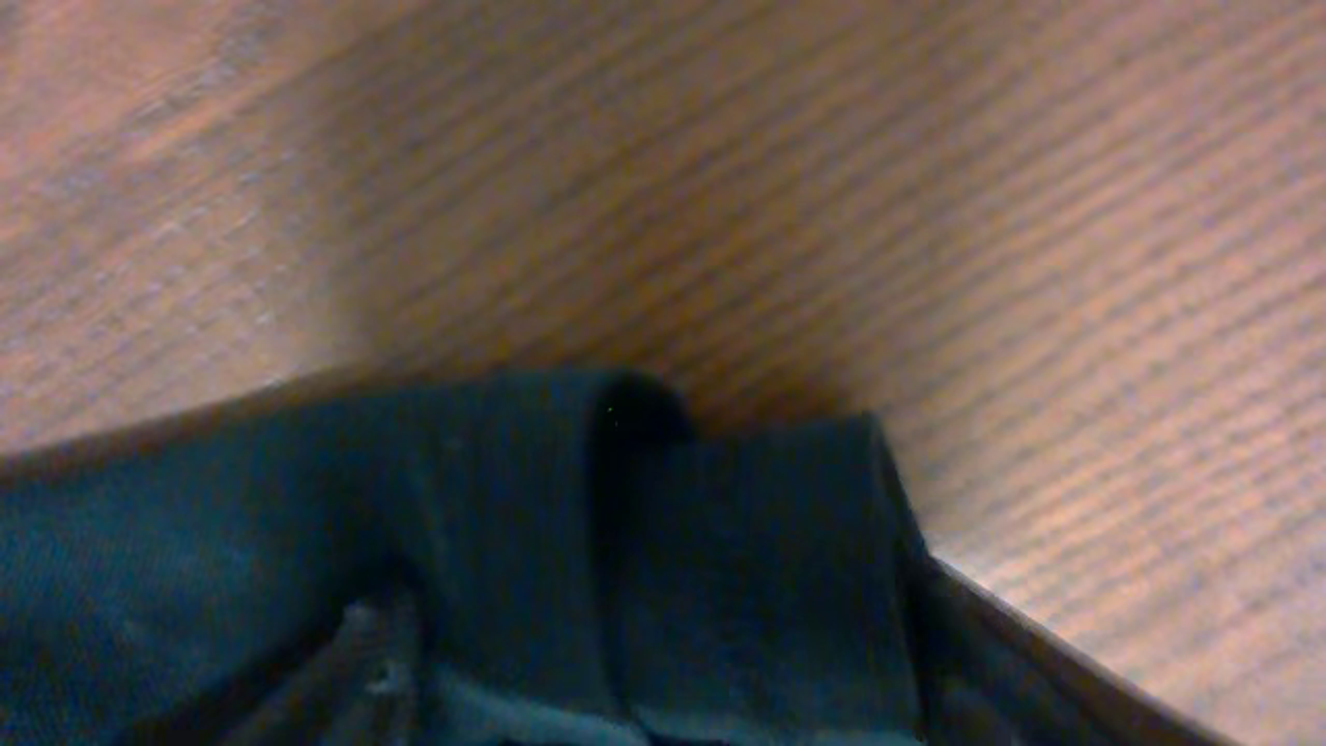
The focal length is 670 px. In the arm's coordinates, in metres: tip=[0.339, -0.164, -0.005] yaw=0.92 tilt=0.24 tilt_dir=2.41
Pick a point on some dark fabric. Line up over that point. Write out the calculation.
Dark fabric: pixel (666, 581)
Where the gripper would land: (655, 616)
Gap right in the picture ≈ 0.001 m
Gap up in the picture ≈ 0.011 m
Picture right, in the arm's axes = (cos(yaw), sin(yaw)) = (cos(0.92), sin(0.92)) = (0.606, 0.796)
Picture up, in the arm's axes = (-sin(yaw), cos(yaw)) = (-0.796, 0.606)
Move = gap right × picture right + gap up × picture up = 0.001 × (0.606, 0.796) + 0.011 × (-0.796, 0.606) = (-0.008, 0.007) m
New position = tip + move = (0.339, -0.164) + (-0.008, 0.007) = (0.331, -0.157) m
Length of the move = √((-0.008)² + 0.007²) = 0.011 m
Lined up before moving (within 0.02 m)? 0.011 < 0.02, so yes
